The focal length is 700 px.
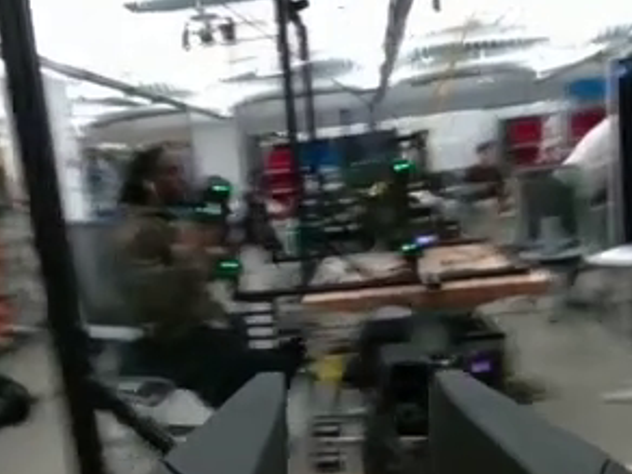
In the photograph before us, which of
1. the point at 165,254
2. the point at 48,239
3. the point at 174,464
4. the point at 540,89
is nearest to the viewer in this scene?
the point at 174,464

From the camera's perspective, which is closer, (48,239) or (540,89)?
(48,239)

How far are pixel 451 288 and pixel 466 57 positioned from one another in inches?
144.32

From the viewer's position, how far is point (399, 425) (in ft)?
2.11

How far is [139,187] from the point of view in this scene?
10.040ft

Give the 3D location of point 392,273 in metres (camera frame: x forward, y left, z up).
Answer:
(2.584, -0.279, -0.138)

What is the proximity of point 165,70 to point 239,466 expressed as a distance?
19.031 ft

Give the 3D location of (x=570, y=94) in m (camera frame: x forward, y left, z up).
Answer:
(5.547, -1.955, 1.094)

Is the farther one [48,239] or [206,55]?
[206,55]

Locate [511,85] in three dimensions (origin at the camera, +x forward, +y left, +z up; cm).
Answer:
(558.8, -151.6, 117.1)

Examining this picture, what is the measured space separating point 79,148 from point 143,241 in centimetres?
302.2

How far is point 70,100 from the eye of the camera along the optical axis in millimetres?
5460

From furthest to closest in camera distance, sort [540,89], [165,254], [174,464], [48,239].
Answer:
1. [540,89]
2. [165,254]
3. [48,239]
4. [174,464]

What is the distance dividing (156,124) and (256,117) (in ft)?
2.63

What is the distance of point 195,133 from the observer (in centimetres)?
562.3

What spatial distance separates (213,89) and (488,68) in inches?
85.09

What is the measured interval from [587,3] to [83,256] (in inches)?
171.92

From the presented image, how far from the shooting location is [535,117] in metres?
5.37

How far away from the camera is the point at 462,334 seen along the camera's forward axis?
3.12m

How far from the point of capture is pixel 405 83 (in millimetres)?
5623

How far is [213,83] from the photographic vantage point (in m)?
5.62

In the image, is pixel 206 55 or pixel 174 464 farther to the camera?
pixel 206 55

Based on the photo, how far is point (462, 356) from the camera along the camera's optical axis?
308.0 cm
